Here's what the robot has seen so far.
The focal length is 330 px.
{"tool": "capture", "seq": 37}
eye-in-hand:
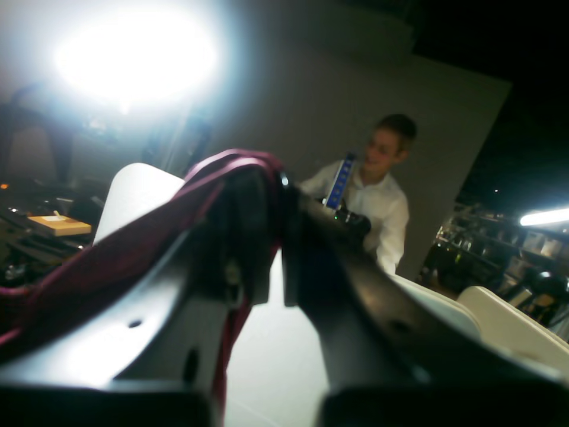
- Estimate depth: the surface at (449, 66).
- 2.87 m.
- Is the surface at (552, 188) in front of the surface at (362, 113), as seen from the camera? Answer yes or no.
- no
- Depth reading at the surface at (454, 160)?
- It's 2.99 m away.
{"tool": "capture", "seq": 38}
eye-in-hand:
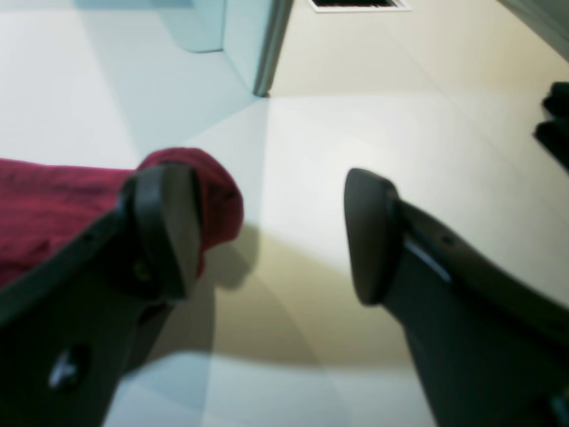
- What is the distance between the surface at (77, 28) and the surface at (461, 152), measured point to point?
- I'd say 0.55 m.
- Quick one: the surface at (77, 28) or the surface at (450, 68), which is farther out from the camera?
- The surface at (450, 68), it's more distant.
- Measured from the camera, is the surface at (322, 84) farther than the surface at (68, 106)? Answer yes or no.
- yes
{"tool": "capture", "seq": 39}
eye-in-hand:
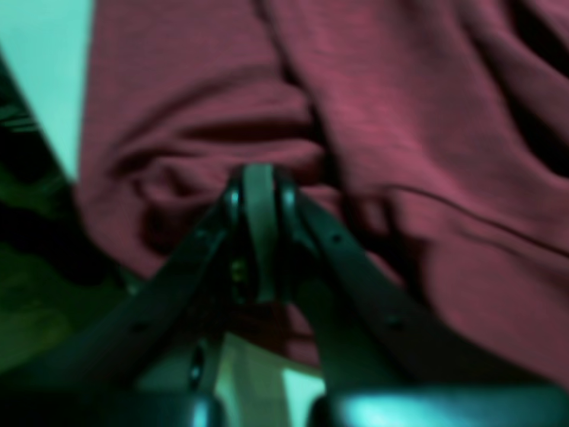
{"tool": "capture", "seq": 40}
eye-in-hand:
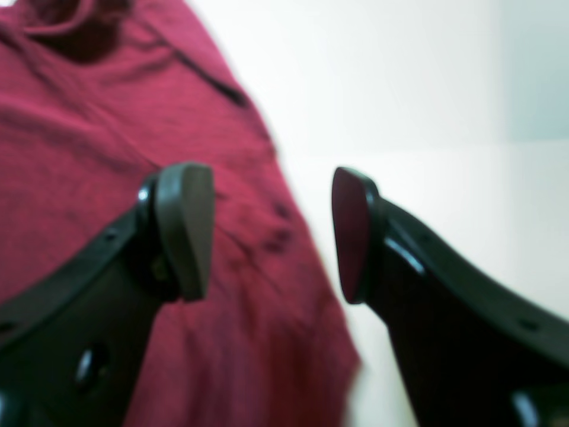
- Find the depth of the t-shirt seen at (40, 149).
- Roughly 0.20 m.
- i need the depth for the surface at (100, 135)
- The depth is 0.21 m.
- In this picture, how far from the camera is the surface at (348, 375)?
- That's 0.17 m.
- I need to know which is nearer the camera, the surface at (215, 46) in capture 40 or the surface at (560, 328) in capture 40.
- The surface at (560, 328) in capture 40.
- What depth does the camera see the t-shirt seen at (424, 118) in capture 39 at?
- I'd estimate 0.16 m.
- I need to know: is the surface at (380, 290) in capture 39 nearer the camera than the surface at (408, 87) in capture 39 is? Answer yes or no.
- yes
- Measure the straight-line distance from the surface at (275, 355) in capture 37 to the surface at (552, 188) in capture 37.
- That's roughly 3.89 m.
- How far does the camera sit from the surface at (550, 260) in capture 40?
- Roughly 0.21 m.
